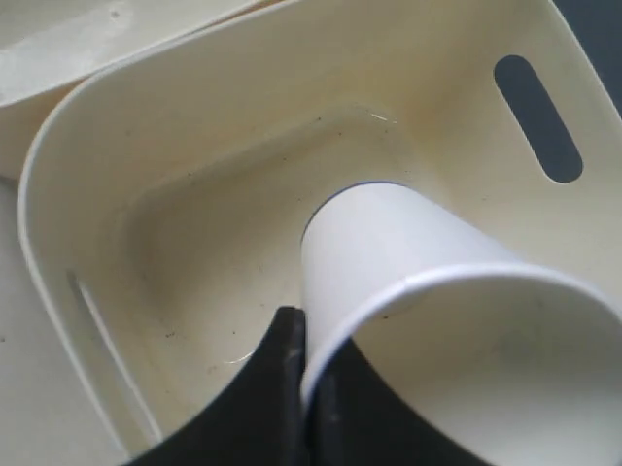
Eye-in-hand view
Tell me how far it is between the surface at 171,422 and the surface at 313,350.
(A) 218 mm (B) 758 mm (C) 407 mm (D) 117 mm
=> A
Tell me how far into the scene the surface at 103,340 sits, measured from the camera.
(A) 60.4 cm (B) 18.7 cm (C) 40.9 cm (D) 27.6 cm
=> B
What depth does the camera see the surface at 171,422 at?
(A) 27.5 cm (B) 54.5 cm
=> A
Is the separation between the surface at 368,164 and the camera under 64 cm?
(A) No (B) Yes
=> B
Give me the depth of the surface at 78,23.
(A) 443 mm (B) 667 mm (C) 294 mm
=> C
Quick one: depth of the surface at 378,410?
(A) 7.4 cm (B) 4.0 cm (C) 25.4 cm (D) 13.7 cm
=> A
